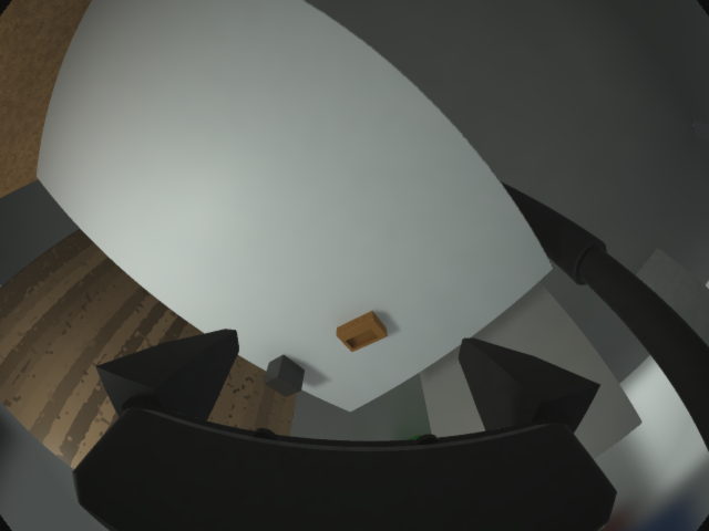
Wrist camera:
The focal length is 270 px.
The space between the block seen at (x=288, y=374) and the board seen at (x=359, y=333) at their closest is 11.6 cm.
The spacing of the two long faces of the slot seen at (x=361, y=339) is 2.2 cm.
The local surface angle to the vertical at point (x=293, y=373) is 0°.
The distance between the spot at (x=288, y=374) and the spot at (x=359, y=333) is 15.2 cm.
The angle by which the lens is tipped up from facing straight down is 30°.
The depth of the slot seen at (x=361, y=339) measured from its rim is 1.1 cm.
